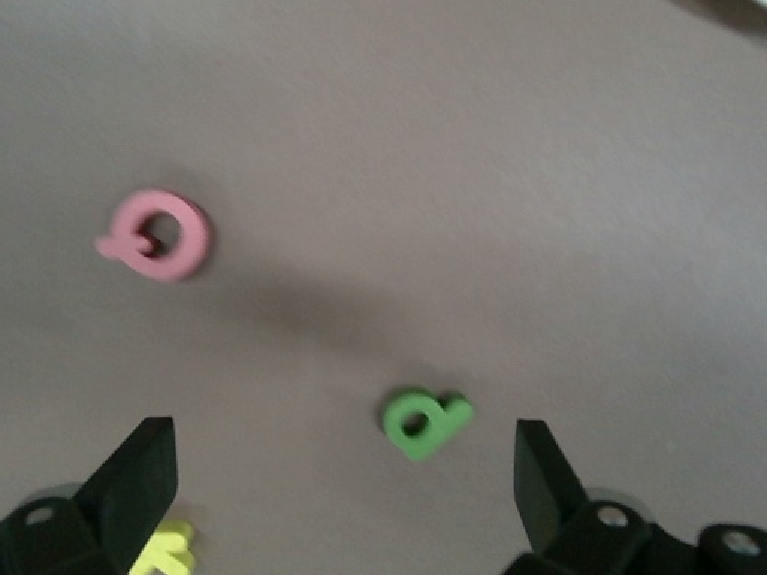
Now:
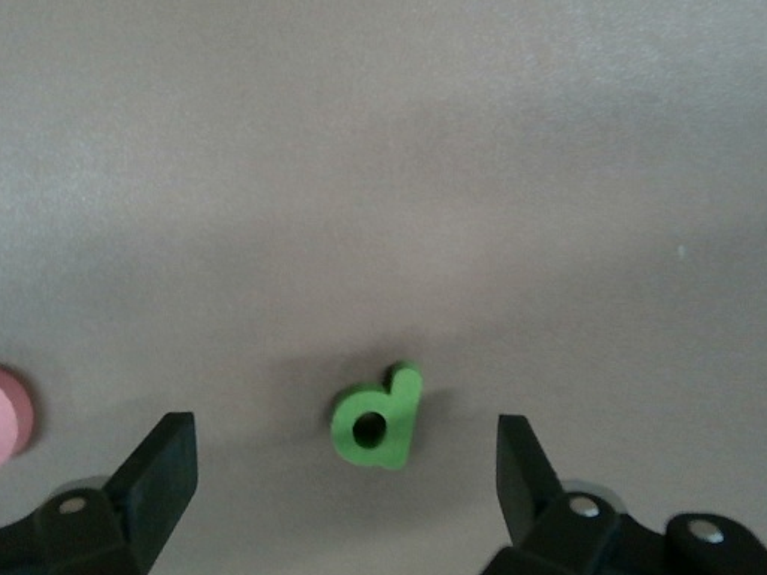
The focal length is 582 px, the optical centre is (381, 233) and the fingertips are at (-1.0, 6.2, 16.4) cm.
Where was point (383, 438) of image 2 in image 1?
[424, 433]
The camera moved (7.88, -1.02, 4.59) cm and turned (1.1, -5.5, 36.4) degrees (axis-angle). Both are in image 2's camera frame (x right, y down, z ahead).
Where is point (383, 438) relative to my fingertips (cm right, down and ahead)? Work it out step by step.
Match in image 1: (424, 433)
Lens distortion: small
With the camera's turn undone = (424, 433) rotated by (-1.1, 5.5, -36.4) degrees = (595, 365)
Parallax in x = 595 - 383 = 212 px
Pixels from centre = 595 - 381 = 214 px
Depth = (focal length × move right - pixels from centre × move ahead) / parallax = (582 × 7.88 - 214 × 4.59) / 212 = (4586.16 - 982.26) / 212 = 3603.9 / 212 = 17.0 cm
Right of the camera = (x - centre x) × depth / focal length = (383 - 381) × 17.0 / 582 = 0.1 cm
Down from the camera = (y - centre y) × depth / focal length = (438 - 233) × 17.0 / 582 = 6.0 cm
Offset = (right, down, depth) - fingertips = (0.1, 6.0, 17.0) - (-1.0, 6.2, 16.4) = (1.1, -0.2, 0.6) cm
Between the fingers? maybe
